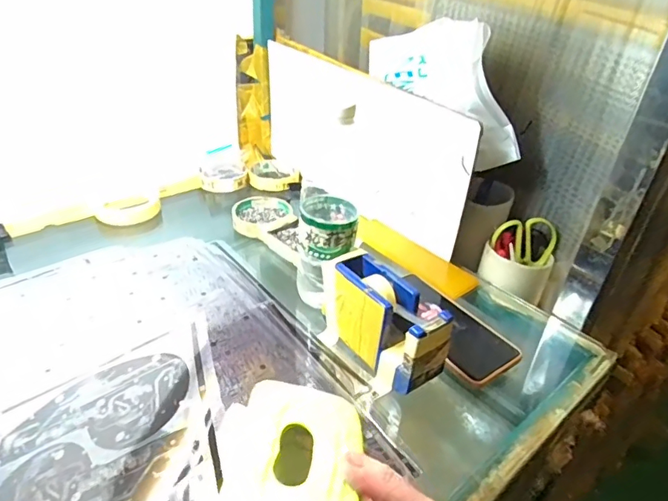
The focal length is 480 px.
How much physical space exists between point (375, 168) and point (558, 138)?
0.783ft

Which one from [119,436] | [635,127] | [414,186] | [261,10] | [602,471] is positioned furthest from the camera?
[602,471]

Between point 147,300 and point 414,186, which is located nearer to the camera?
point 147,300

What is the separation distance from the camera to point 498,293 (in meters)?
0.591

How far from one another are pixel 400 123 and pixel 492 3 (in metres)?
0.198

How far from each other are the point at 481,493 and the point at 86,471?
28.1cm

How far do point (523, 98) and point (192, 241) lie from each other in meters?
0.475

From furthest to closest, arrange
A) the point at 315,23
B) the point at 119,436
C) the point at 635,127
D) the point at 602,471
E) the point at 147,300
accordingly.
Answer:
the point at 602,471 → the point at 315,23 → the point at 147,300 → the point at 635,127 → the point at 119,436

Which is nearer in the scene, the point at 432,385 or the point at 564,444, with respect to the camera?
the point at 564,444

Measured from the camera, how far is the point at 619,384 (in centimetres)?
92.1

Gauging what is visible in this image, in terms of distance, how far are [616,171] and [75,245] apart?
68.8cm

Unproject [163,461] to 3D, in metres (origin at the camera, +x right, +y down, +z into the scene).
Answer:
(-0.098, 0.121, 0.274)

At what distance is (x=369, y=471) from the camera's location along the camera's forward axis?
25.8 centimetres

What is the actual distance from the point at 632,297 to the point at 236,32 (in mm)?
688

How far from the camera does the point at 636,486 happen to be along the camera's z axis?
124.6 centimetres

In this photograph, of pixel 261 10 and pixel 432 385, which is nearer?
pixel 432 385

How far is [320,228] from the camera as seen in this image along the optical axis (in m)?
0.475

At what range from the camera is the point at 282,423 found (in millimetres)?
283

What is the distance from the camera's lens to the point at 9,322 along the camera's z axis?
1.597 feet

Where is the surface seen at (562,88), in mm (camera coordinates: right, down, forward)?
(272, -194, 569)

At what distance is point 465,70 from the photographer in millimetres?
544

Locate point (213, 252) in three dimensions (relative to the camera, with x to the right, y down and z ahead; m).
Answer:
(-0.156, 0.003, 0.618)

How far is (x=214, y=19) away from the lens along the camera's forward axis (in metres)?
0.765
